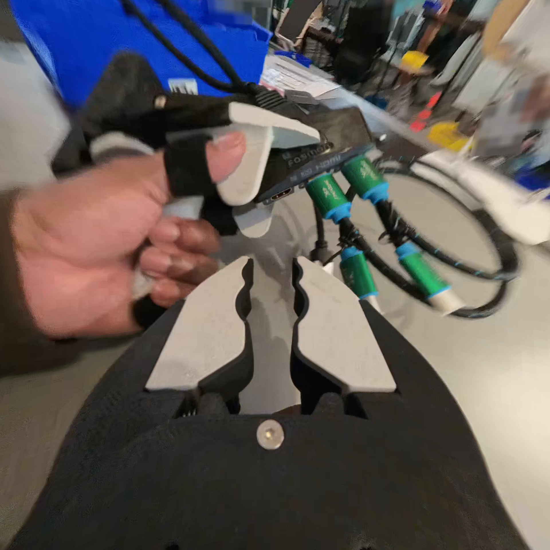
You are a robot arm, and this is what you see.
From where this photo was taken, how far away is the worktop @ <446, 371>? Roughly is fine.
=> I'd say 196mm.
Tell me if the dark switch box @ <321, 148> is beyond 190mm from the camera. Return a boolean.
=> false
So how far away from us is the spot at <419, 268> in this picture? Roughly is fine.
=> Around 126mm.
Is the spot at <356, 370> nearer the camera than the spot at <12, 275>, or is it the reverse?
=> The spot at <356, 370> sits closer.
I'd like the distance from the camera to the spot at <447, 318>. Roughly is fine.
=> The depth is 229mm.
